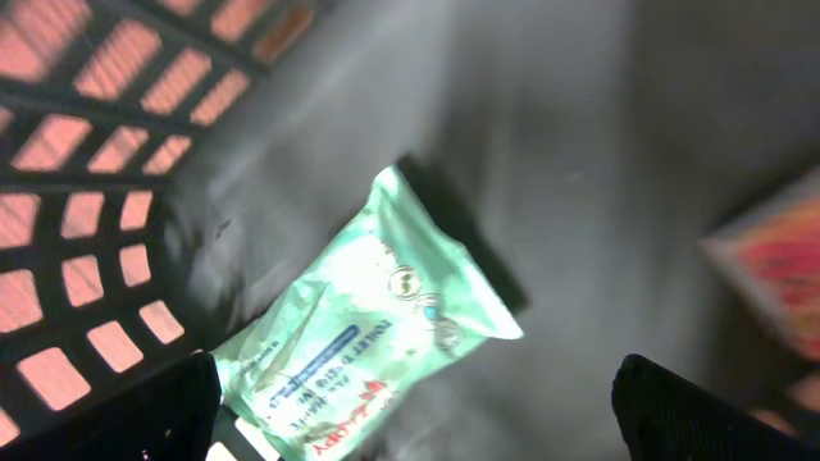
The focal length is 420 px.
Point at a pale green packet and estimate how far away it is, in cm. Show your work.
Pixel: (391, 306)
Edges: (254, 423), (461, 246)
Size in the image = √((461 - 254)² + (423 - 246)²) = 272 px
Physical size ≈ 11.6 cm
Depth = focal length · physical size / size in the image = 420 · 11.6 / 272 = 17.9 cm
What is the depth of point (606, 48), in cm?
16.5
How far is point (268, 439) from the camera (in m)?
0.179
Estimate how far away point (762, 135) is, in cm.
16.1
